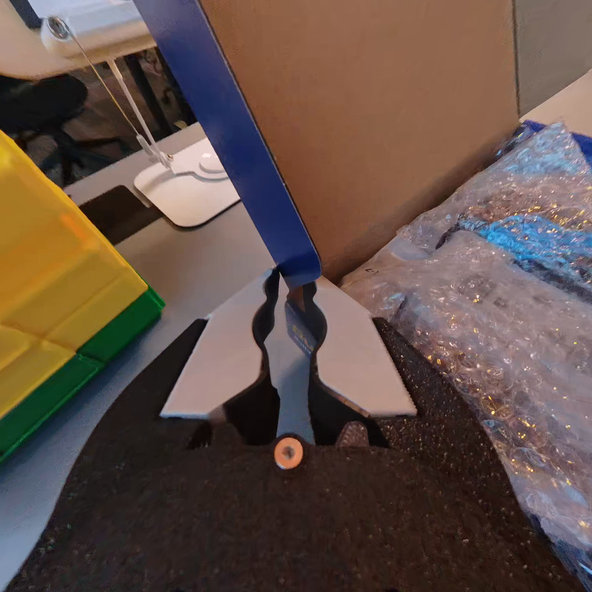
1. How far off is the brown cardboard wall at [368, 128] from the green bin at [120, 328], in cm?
About 21.0 centimetres.
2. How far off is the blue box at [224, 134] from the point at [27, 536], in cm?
About 27.1 centimetres.
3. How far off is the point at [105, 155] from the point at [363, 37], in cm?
About 229.3 centimetres.
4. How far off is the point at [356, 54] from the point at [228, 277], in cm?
About 19.6 centimetres.
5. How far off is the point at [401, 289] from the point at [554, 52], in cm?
About 21.6 centimetres.
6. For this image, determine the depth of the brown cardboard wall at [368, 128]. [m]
Estimated at 0.120 metres.
